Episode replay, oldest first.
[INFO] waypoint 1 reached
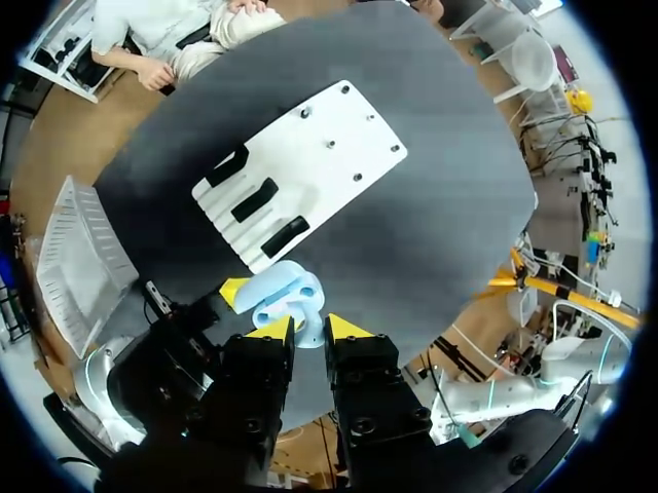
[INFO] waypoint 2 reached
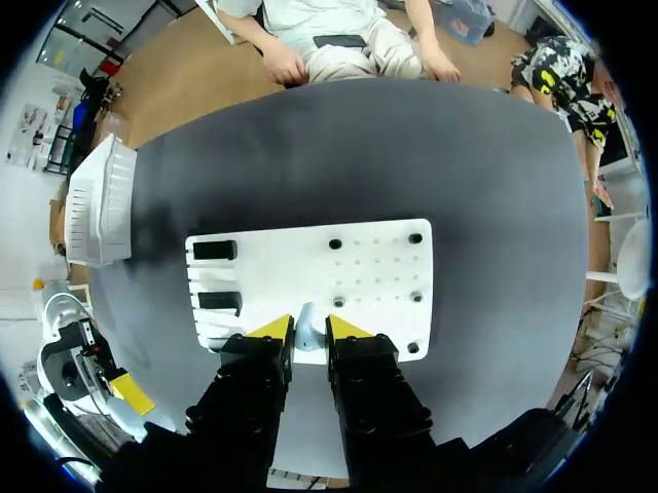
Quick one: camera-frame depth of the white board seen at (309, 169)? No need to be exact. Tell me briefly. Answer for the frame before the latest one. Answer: Looks like 29 cm.
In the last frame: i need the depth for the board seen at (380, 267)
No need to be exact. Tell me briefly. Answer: About 21 cm from the camera.
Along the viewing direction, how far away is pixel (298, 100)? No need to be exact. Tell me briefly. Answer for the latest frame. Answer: Estimated at 23 cm.
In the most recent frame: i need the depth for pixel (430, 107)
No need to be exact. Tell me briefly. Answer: Approximately 20 cm.
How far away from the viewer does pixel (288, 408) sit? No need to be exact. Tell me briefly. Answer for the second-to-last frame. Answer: Maybe 34 cm.
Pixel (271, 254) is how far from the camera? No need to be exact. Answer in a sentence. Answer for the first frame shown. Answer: That's 28 cm.
